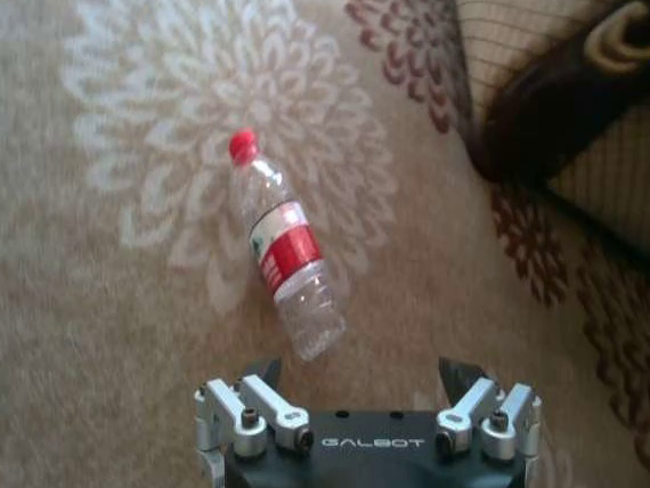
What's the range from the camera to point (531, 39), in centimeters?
Point (531, 39) sits about 56.2 centimeters away.

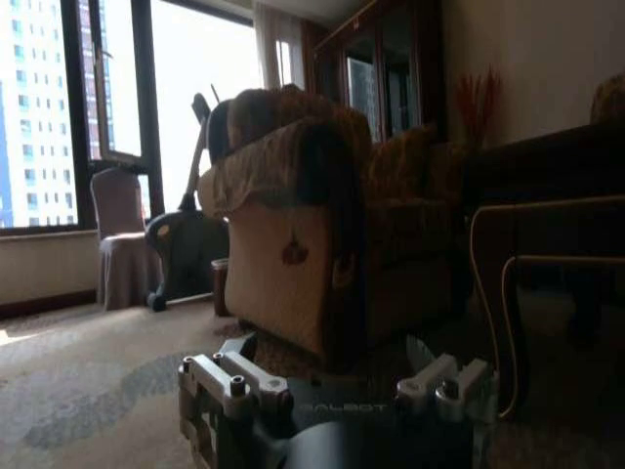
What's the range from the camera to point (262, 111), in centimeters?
Point (262, 111) sits about 154.6 centimeters away.

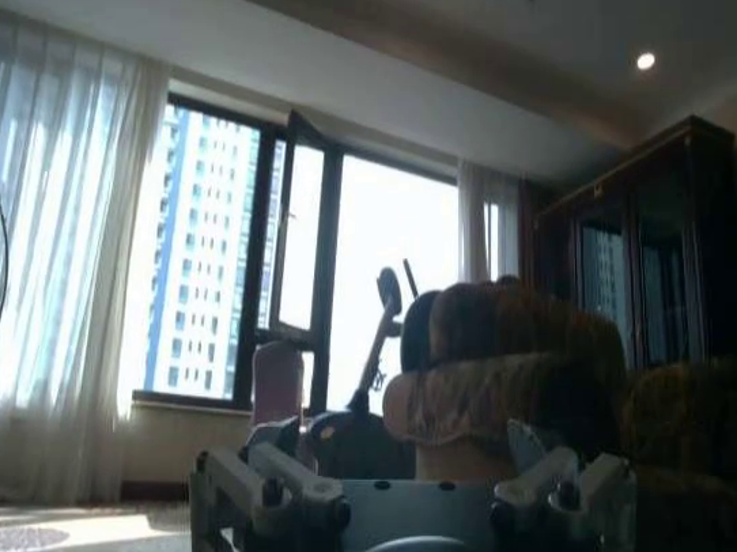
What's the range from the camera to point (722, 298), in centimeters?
Point (722, 298) sits about 250.5 centimeters away.

